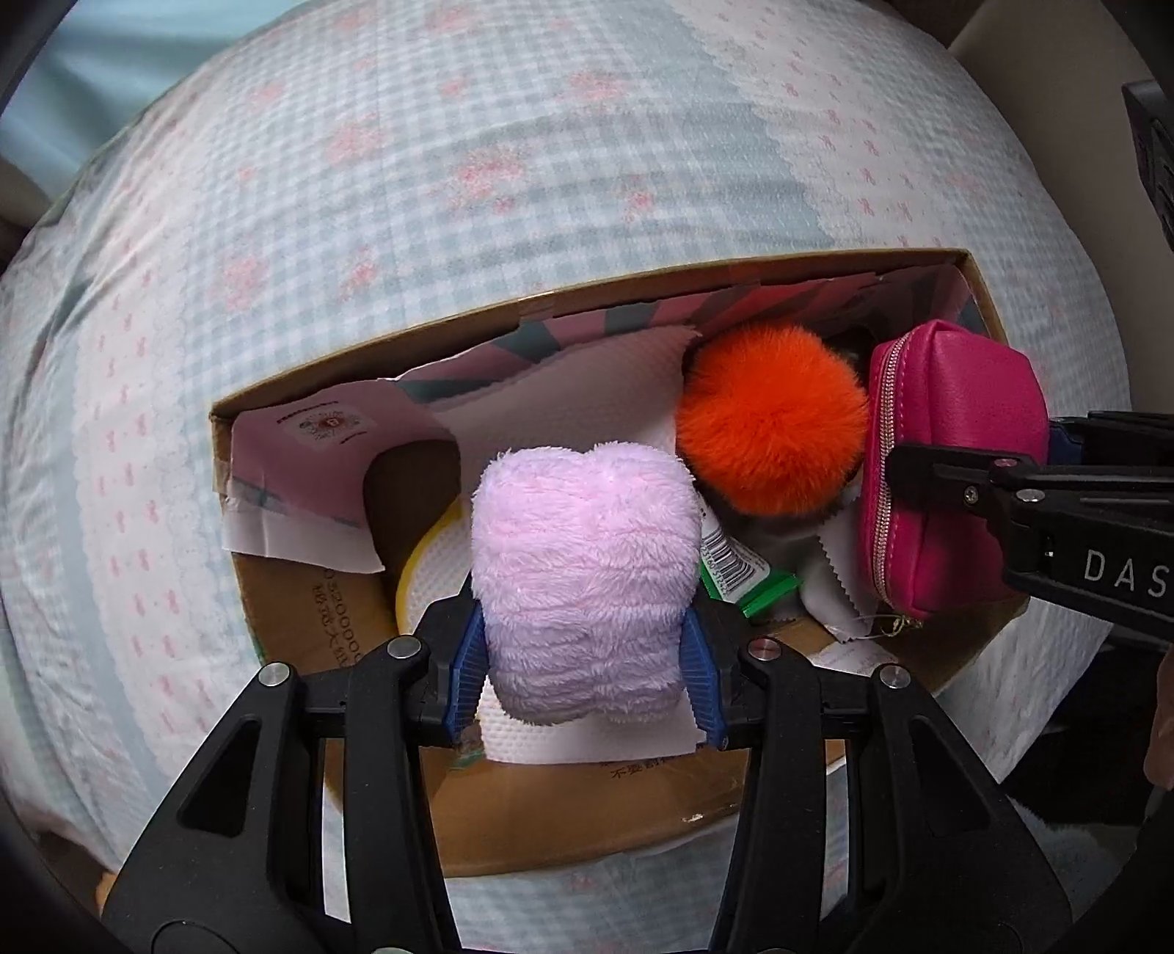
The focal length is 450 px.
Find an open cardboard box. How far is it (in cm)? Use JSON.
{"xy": [588, 830], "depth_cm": 11.1}
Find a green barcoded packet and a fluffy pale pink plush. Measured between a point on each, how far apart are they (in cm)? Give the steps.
Green barcoded packet: at (734, 573), depth: about 16.7 cm
Fluffy pale pink plush: at (584, 580), depth: about 8.7 cm
Offset in the image plane: about 6.3 cm
Depth offset = 16.7 - 8.7 = 8.0 cm
Total distance = sqrt(offset in the image plane^2 + depth offset^2) = sqrt(6.3^2 + 8.0^2) = 10.2 cm
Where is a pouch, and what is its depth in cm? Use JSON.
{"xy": [968, 394], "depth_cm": 10.5}
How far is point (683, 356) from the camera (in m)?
0.161
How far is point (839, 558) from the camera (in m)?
0.167
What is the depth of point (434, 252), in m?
0.220
